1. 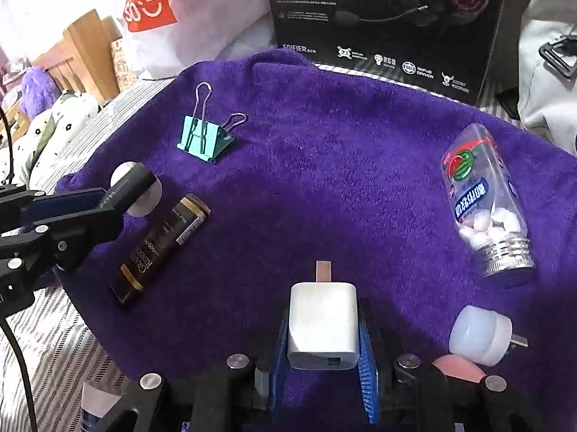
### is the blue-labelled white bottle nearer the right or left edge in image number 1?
right

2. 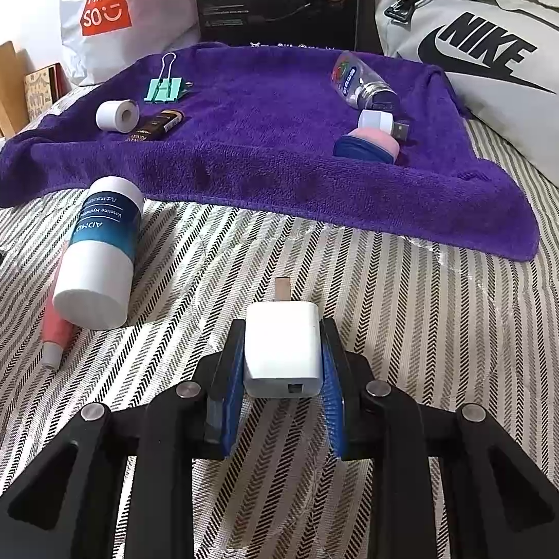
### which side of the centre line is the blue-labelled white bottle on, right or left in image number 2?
left

